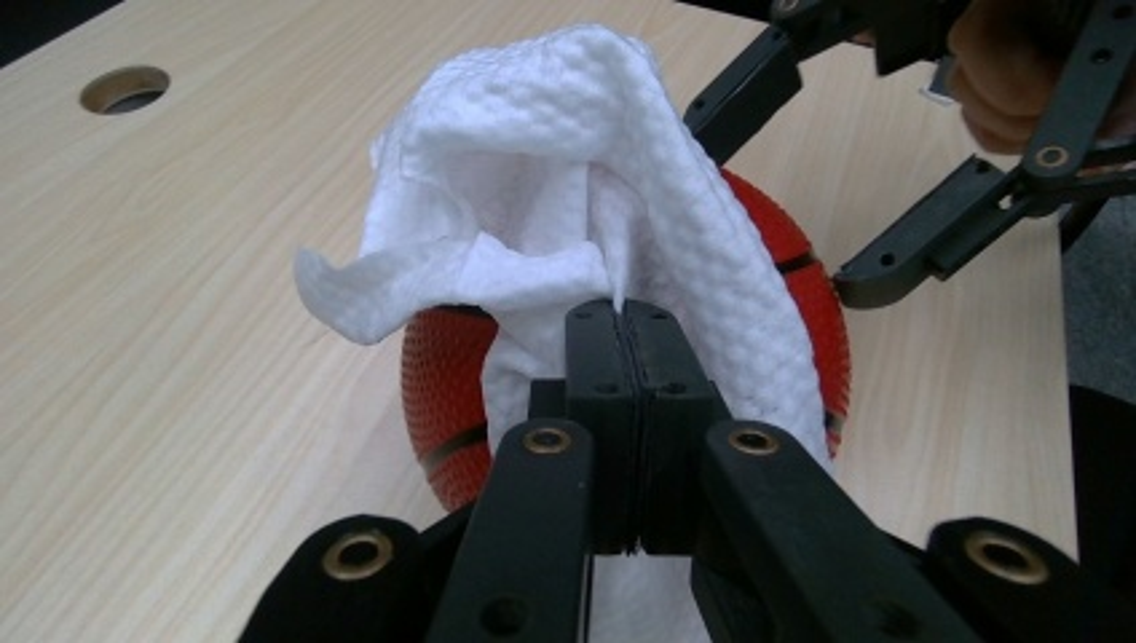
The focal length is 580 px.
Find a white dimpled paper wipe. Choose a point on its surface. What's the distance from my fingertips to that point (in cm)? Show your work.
Where the fingertips would meet: pixel (617, 360), depth ≈ 11.4 cm
White dimpled paper wipe: pixel (590, 175), depth ≈ 11.2 cm
Ahead = object depth − fingertip depth = 11.2 − 11.4 = -0.2 cm
Right of the fingertips ≈ -0.5 cm
Down from the fingertips ≈ -3.6 cm
Straight-line distance = √(ahead² + right² + down²) = √((-0.2)² + (-0.5)² + (-3.6)²) = 3.6 cm
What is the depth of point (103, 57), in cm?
36.8
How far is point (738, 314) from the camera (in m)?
0.098
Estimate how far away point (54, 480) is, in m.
0.213
